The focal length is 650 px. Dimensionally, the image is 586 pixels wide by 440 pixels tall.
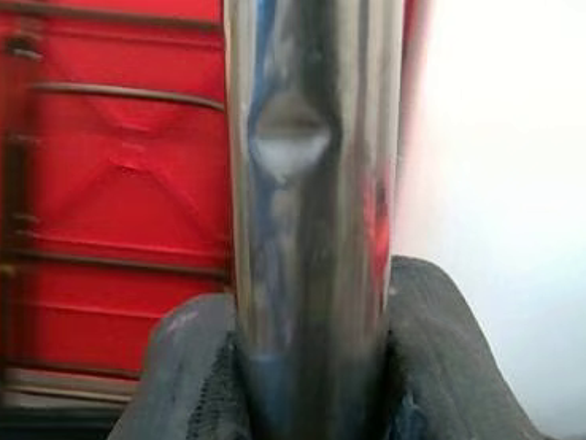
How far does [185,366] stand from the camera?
68 mm

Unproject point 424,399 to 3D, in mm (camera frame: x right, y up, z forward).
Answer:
(13, -17, 64)

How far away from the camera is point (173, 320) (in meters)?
0.075

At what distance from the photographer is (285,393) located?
0.067 m

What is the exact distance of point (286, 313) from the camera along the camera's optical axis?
0.212ft

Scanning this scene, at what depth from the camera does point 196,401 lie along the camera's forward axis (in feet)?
0.207

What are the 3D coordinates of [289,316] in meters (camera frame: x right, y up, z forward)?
(0.000, -0.010, 0.064)

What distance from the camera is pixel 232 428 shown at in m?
0.061

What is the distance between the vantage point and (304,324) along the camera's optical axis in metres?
0.065

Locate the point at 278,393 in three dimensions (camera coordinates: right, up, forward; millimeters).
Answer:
(-2, -18, 67)

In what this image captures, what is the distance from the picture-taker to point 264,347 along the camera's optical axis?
66 mm

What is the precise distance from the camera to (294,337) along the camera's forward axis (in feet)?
0.213
